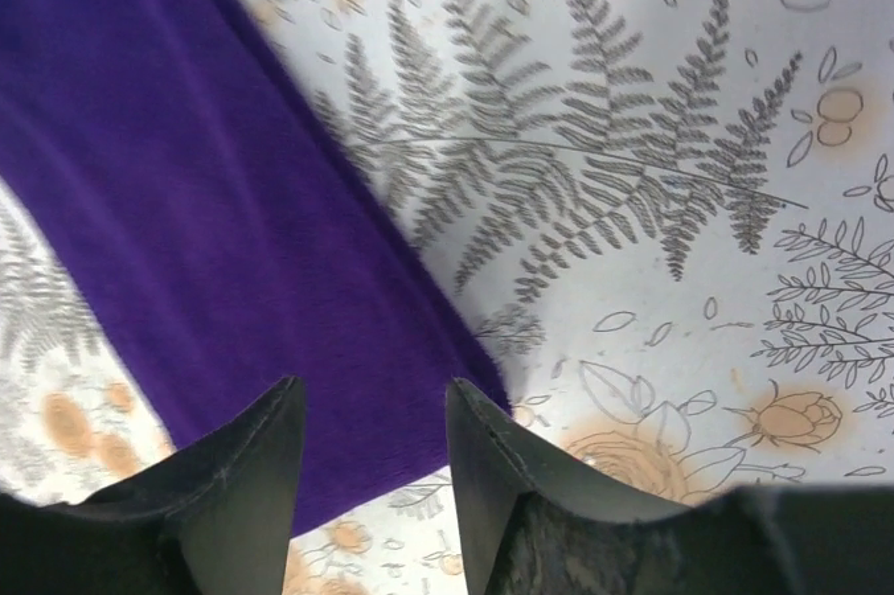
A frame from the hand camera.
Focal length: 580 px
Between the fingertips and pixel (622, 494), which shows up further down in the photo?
pixel (622, 494)

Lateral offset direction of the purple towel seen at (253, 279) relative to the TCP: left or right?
left

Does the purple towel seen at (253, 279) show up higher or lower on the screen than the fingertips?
higher

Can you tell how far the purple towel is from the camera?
226mm

